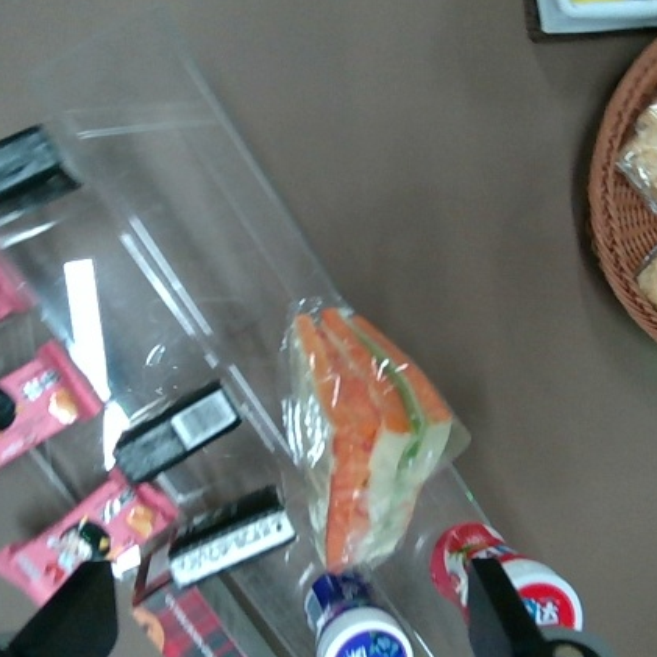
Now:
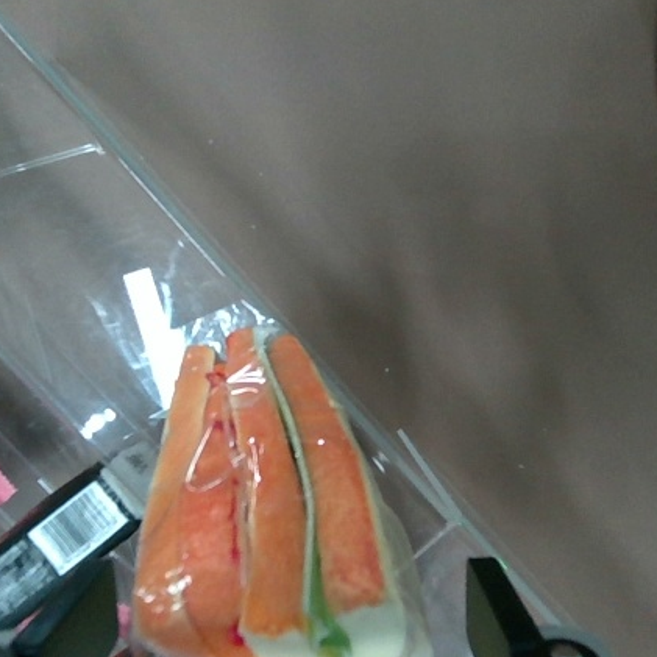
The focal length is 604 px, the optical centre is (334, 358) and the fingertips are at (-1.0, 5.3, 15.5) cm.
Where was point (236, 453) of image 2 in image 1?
[353, 369]
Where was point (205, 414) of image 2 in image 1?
[325, 351]
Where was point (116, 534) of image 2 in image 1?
[226, 427]
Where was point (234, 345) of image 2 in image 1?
[328, 318]
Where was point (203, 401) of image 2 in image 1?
[320, 345]
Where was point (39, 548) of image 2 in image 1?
[176, 428]
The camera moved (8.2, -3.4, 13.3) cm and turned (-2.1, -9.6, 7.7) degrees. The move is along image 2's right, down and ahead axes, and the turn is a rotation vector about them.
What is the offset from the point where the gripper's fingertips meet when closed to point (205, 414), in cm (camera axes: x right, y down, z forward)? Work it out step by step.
Same point in image 1: (325, 351)
Lens distortion: small
Without the rotation = (325, 351) rotated by (2.1, 9.6, -7.7) degrees = (424, 323)
Shift in x = 424 - 205 = 219 px
Pixels from centre = 424 - 334 = 90 px
Depth = (focal length × move right - pixels from centre × move ahead) / shift = (604 × 8.2 - 90 × 13.3) / 219 = (4952.8 - 1197) / 219 = 3755.8 / 219 = 17.1 cm
Right of the camera = (x - centre x) × depth / focal length = (205 - 334) × 17.1 / 604 = -3.7 cm
Down from the camera = (y - centre y) × depth / focal length = (414 - 358) × 17.1 / 604 = 1.6 cm
Offset = (right, down, depth) - fingertips = (-3.7, 1.6, 17.1) - (-1.0, 5.3, 15.5) = (-2.7, -3.7, 1.6) cm
Between the fingers? no
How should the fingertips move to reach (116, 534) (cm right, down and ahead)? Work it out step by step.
Same point in image 1: (226, 427)
Lens distortion: small
Without the rotation = (226, 427) rotated by (2.1, 9.6, -7.7) degrees = (337, 411)
Shift in x = 337 - 116 = 221 px
Pixels from centre = 337 - 334 = 3 px
Depth = (focal length × move right - pixels from centre × move ahead) / shift = (604 × 8.2 - 3 × 13.3) / 221 = (4952.8 - 39.9) / 221 = 4912.9 / 221 = 22.2 cm
Right of the camera = (x - centre x) × depth / focal length = (116 - 334) × 22.2 / 604 = -8.0 cm
Down from the camera = (y - centre y) × depth / focal length = (534 - 358) × 22.2 / 604 = 6.5 cm
Offset = (right, down, depth) - fingertips = (-8.0, 6.5, 22.2) - (-1.0, 5.3, 15.5) = (-7.0, 1.2, 6.7) cm
Between the fingers? no
